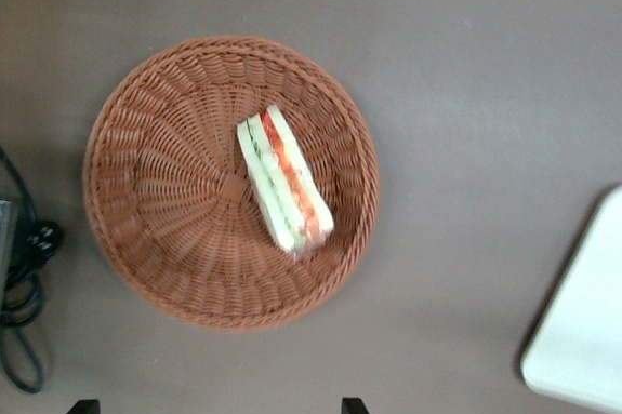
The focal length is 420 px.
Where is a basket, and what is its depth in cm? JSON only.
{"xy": [146, 240], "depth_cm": 46.4}
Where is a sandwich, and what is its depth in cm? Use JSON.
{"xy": [285, 183], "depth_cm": 37.2}
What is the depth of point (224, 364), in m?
0.520
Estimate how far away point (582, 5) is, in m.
0.419
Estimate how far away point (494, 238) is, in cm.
47.8
